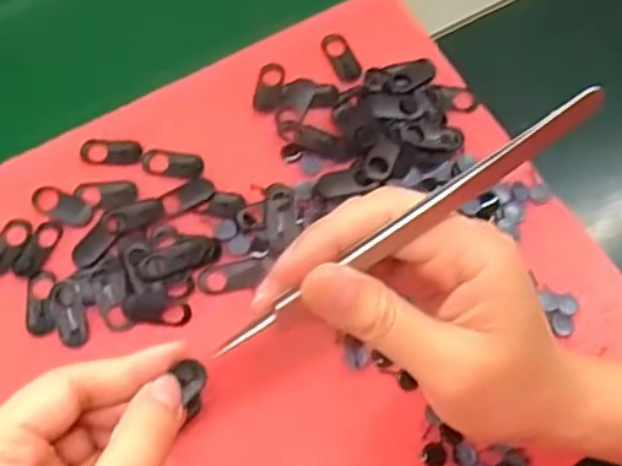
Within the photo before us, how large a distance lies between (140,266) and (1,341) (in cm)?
7.2

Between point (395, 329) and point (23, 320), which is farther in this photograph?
point (23, 320)

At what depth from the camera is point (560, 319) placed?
33.5 cm

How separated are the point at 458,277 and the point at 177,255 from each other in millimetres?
148

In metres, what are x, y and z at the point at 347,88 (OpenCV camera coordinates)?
(0.020, -0.078, 0.375)

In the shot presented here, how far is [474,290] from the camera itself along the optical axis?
0.231 meters

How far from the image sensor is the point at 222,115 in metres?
0.367

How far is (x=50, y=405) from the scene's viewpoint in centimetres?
22.9

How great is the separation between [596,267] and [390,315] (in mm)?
170

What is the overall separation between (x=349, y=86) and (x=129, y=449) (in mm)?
228

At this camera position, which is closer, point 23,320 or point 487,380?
point 487,380

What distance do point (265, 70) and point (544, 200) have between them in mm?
163

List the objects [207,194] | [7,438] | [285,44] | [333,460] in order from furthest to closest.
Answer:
[285,44] > [207,194] > [333,460] > [7,438]

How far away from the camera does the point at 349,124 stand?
0.365 m

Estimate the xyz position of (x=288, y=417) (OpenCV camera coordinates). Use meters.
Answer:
(-0.010, 0.083, 0.312)

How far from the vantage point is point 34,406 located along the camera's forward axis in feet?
0.741

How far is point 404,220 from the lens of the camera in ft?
0.760

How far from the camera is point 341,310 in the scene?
0.749ft

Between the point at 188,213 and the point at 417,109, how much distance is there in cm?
13.1

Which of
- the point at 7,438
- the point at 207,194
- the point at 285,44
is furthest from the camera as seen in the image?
the point at 285,44

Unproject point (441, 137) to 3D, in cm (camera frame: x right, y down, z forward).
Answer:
(6.8, -5.0, 36.4)

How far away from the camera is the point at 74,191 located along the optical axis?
0.344m

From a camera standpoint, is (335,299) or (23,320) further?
(23,320)
